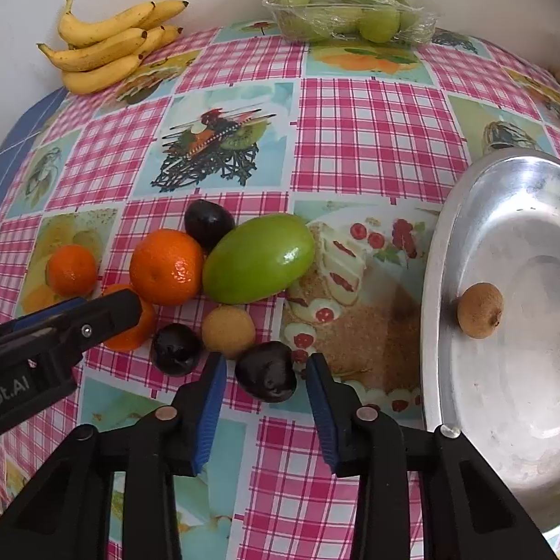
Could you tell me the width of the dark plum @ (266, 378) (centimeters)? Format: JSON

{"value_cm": 2.6}

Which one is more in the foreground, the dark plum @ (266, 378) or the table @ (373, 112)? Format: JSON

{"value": "dark plum"}

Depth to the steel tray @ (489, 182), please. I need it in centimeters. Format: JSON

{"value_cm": 11.0}

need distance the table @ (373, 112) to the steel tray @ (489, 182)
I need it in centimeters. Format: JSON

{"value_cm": 10.0}

